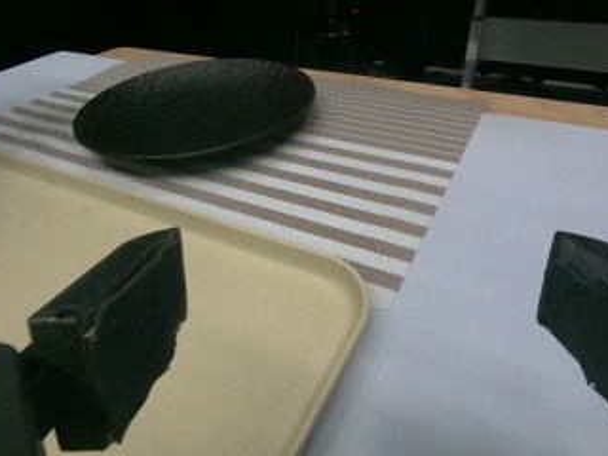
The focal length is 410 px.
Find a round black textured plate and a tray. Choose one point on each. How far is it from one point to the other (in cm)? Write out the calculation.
Round black textured plate: pixel (194, 109), depth ≈ 38.4 cm
Tray: pixel (272, 327), depth ≈ 19.9 cm
Difference across the image ≈ 18.4 cm
Depth difference = 38.4 - 19.9 = 18.5 cm
Total distance = √(difference across the image² + depth difference²) = √(18.4² + 18.5²) = 26.1 cm
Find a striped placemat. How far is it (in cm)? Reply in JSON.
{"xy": [339, 185], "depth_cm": 29.3}
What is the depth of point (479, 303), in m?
0.206
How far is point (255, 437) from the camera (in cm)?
15.9
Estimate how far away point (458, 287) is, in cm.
21.5
